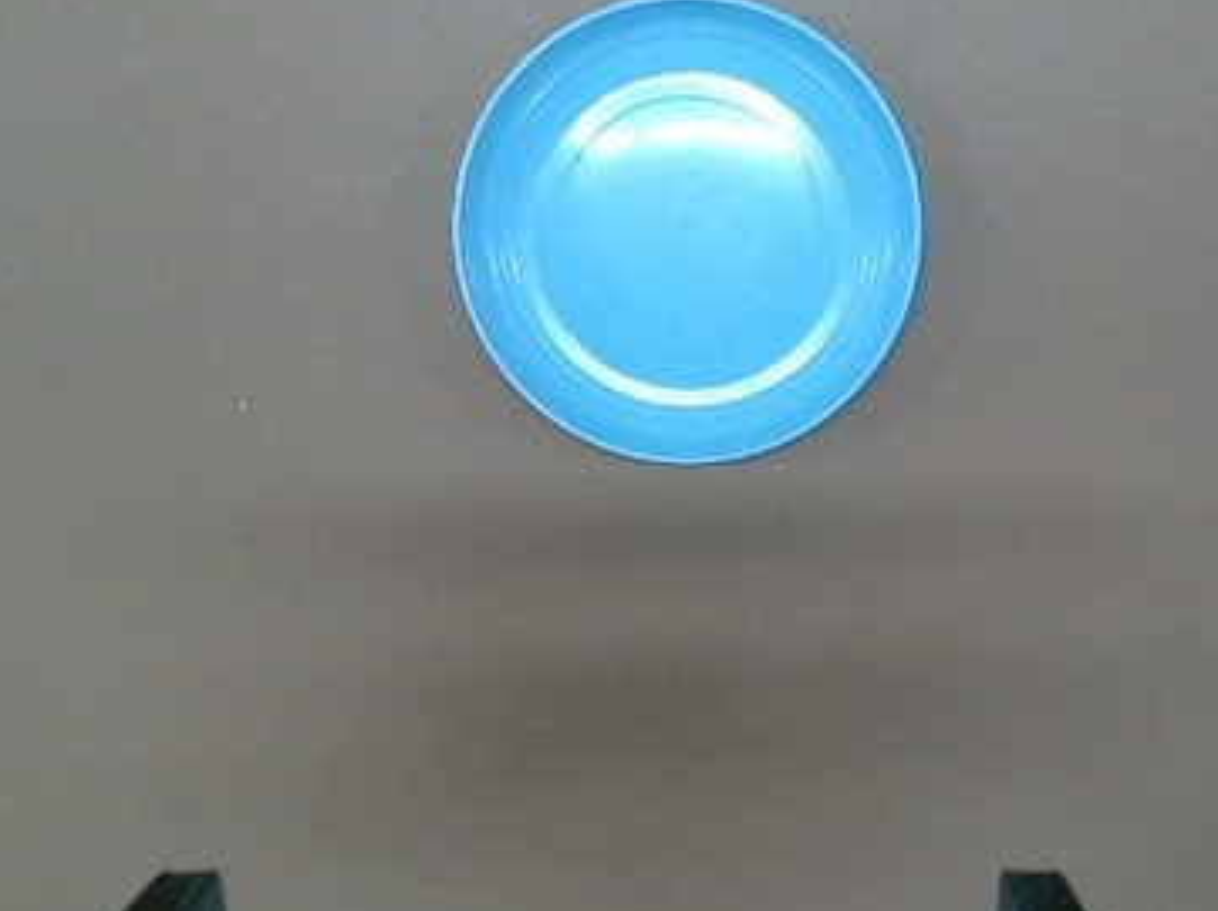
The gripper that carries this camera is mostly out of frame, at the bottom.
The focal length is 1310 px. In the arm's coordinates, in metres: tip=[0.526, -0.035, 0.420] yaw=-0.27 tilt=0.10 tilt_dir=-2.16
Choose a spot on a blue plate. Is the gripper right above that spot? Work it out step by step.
Blue plate: pixel (689, 227)
Spot straight below the gripper: (704, 379)
Offset right in the image ≈ -0.006 m
Offset up in the image ≈ 0.066 m
Image right, in the arm's axes = (cos(yaw), sin(yaw)) = (cos(-0.27), sin(-0.27)) = (0.964, -0.267)
Image up, in the arm's axes = (-sin(yaw), cos(yaw)) = (0.267, 0.964)
Move = offset right * image right + offset up * image up = -0.006 * (0.964, -0.267) + 0.066 * (0.267, 0.964) = (0.012, 0.065) m
New position = tip + move = (0.526, -0.035) + (0.012, 0.065) = (0.538, 0.030) m
Length of the move = sqrt(0.012^2 + 0.065^2) = 0.066 m
Lined up (within 0.02 m)? 0.066 >= 0.02, so no
